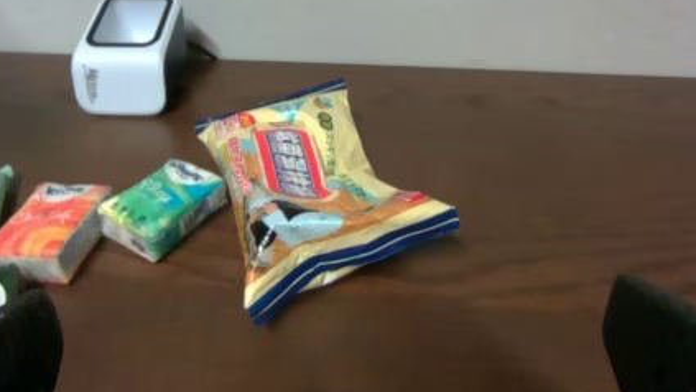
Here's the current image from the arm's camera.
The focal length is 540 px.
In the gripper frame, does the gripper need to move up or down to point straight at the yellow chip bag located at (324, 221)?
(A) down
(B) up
A
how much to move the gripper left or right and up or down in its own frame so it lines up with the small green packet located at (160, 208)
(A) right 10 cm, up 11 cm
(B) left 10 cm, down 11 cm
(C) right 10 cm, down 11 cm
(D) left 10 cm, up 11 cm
B
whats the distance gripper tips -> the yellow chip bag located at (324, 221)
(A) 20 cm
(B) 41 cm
A
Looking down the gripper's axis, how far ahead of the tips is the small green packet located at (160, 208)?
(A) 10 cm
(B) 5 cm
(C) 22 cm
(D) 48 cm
C
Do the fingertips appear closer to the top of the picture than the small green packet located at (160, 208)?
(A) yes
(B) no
B
